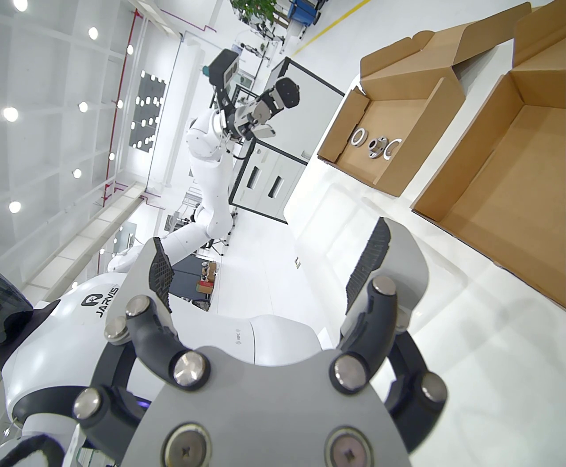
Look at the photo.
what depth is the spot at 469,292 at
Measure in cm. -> 26.7
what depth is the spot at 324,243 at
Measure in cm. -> 57.3
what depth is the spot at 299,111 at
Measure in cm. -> 101.5
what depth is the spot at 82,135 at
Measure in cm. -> 424.3
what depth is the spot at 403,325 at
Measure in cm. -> 7.3
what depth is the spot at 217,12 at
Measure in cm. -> 452.2
